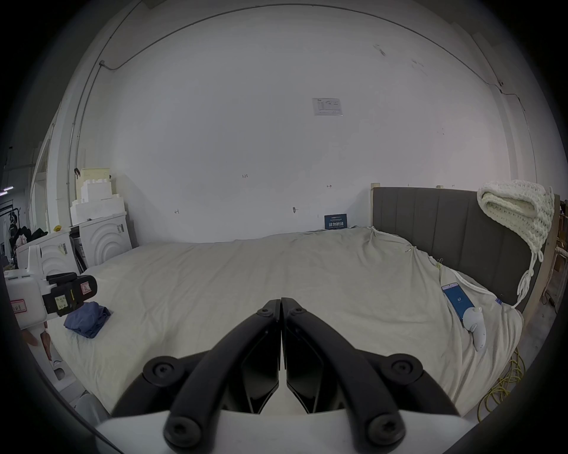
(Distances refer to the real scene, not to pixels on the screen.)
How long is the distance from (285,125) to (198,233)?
1.093 m

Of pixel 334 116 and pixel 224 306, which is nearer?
pixel 224 306

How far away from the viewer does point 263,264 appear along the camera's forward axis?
0.726 m

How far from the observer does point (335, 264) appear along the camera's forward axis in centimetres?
65.8

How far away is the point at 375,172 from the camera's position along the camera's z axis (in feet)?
3.765

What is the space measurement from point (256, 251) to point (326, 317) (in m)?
0.598

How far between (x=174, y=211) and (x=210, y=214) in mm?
362

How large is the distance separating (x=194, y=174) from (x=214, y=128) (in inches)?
15.70

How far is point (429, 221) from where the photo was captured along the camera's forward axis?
1.760 feet

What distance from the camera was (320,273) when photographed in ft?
1.985

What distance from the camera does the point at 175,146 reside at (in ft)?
3.669

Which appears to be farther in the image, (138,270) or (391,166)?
(391,166)

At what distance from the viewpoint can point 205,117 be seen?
1.071 m

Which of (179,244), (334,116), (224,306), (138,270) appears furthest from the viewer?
(179,244)

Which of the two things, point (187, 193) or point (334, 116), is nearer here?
point (334, 116)

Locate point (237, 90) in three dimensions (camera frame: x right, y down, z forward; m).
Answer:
(-0.373, -1.094, 1.019)

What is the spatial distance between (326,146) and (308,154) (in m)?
0.153

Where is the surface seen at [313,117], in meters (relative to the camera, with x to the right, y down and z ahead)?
(0.215, -0.827, 1.076)

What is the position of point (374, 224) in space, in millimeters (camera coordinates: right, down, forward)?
(641, -19, 1087)

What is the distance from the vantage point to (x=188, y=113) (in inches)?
41.48

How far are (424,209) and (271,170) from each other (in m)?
0.986

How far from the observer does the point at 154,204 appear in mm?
1225

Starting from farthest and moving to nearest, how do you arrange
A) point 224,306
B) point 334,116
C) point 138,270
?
point 334,116, point 138,270, point 224,306
